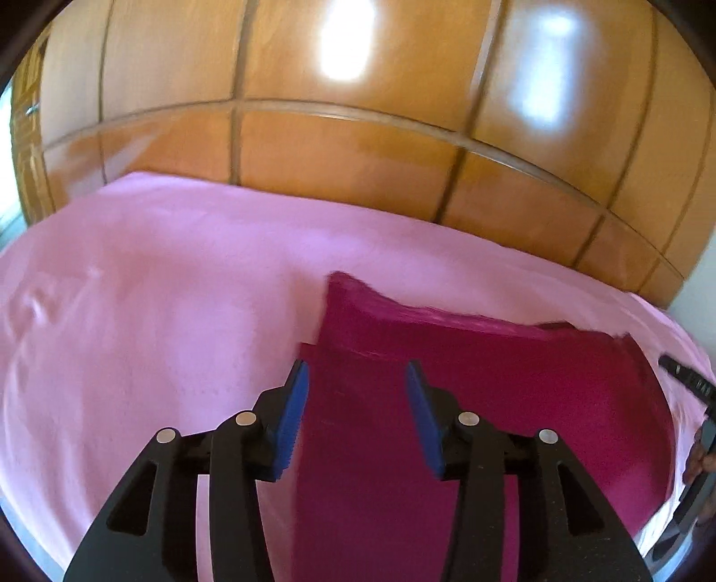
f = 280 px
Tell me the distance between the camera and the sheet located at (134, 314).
Roughly 6.7 in.

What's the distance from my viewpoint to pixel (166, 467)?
Roughly 1.8 in.

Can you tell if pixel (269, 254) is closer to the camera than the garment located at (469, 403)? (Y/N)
N.

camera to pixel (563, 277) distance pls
Roughly 15.7 in.

